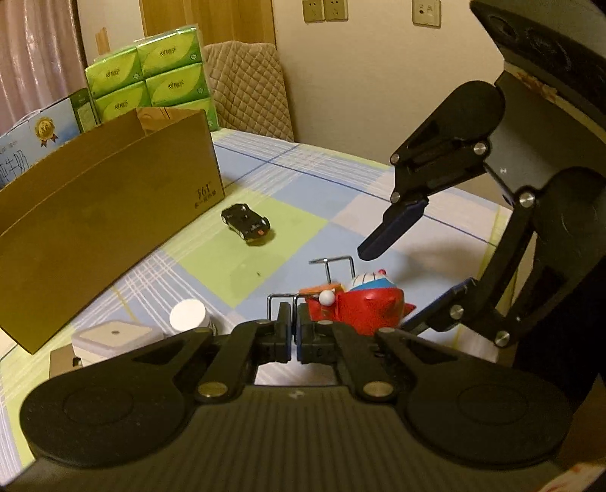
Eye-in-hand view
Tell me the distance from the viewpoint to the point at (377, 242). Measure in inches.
7.0 inches or so.

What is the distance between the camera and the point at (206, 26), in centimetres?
Estimated at 63.8 centimetres.

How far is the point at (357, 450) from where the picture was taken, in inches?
Roughly 1.5 inches from the viewpoint.

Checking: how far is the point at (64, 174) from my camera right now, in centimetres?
Looks like 32.5 centimetres.

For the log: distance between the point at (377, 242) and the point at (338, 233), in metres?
Somewhere around 0.124 metres.

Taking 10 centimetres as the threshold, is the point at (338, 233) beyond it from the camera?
Yes

